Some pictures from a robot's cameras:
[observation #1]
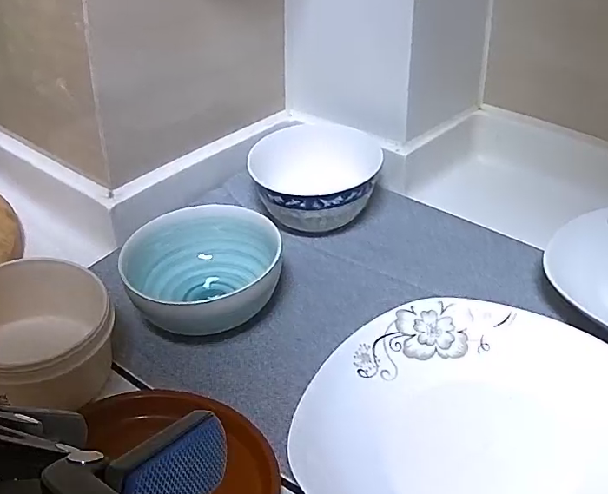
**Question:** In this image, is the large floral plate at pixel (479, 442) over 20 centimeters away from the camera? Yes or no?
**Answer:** yes

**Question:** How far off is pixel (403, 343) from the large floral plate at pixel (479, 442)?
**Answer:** around 8.6 centimeters

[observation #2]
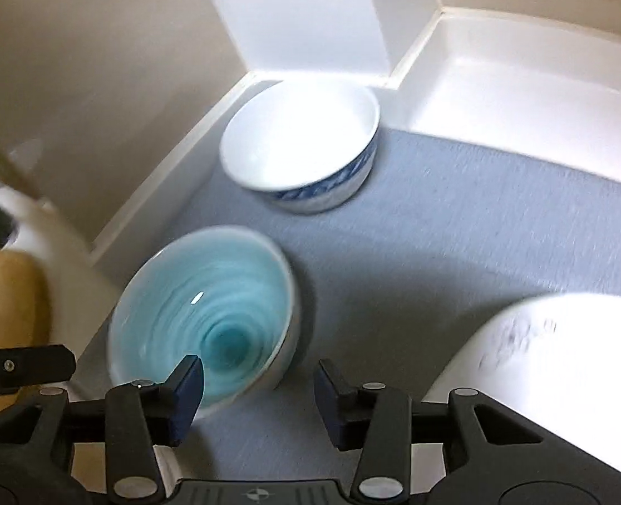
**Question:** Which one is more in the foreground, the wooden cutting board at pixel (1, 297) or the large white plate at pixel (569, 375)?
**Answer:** the large white plate

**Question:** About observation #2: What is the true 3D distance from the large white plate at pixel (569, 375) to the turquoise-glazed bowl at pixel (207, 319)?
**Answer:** around 20.8 centimeters

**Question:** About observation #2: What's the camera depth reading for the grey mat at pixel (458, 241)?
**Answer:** around 24.1 centimeters

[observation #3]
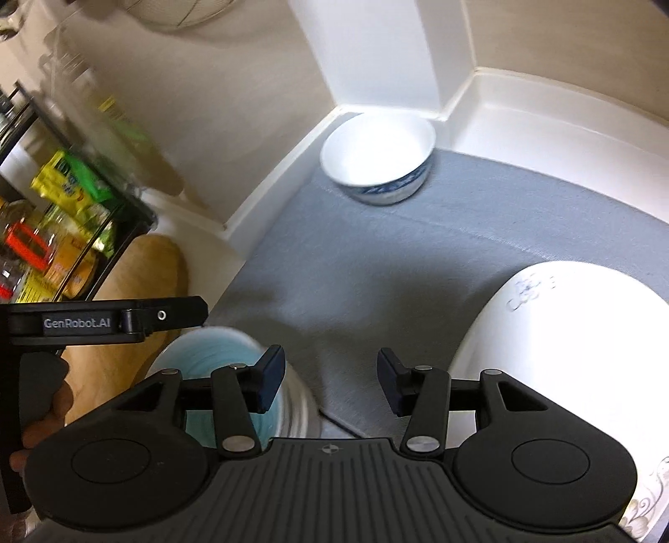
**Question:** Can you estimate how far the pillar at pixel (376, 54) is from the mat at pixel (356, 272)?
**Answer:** around 23.3 centimeters

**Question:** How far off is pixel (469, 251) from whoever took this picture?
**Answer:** around 23.4 centimeters

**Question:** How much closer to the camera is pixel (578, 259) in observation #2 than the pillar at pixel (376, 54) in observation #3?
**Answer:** 5.7 centimeters

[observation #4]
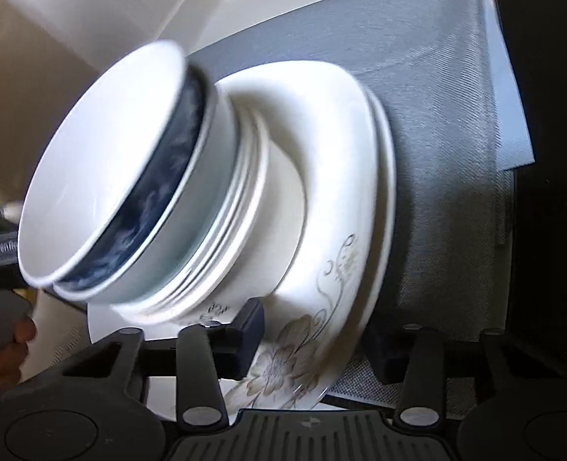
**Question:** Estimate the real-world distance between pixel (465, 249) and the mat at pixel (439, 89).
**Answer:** around 9.4 centimeters

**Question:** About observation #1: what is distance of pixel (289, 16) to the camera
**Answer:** around 61.5 centimeters

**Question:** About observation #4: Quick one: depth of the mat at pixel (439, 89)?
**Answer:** around 18.0 centimeters

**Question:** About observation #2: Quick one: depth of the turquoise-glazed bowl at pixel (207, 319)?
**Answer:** around 25.7 centimeters

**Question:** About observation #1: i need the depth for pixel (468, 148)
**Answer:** around 67.3 centimeters

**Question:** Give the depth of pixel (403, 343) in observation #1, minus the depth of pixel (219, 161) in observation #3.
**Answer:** 14.4 centimeters

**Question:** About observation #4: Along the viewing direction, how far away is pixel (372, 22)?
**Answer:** around 23.2 centimeters

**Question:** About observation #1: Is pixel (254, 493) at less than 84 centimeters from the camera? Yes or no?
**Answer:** yes

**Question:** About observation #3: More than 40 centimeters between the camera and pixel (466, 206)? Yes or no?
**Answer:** no

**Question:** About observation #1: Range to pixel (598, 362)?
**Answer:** around 37.4 centimeters

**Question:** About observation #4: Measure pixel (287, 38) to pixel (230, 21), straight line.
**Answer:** around 14.8 centimeters

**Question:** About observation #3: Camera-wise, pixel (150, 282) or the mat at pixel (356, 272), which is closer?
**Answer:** the mat at pixel (356, 272)

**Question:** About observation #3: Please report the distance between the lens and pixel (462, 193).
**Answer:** around 26.4 centimeters

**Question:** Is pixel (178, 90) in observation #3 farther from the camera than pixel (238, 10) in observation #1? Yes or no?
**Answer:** no

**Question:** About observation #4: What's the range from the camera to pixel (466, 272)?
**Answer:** around 14.1 centimeters

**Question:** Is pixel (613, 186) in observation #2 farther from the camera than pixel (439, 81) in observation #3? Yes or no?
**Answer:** no

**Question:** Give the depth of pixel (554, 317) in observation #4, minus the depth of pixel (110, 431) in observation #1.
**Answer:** -26.9 centimeters

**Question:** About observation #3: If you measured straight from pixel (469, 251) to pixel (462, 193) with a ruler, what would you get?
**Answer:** around 6.5 centimeters

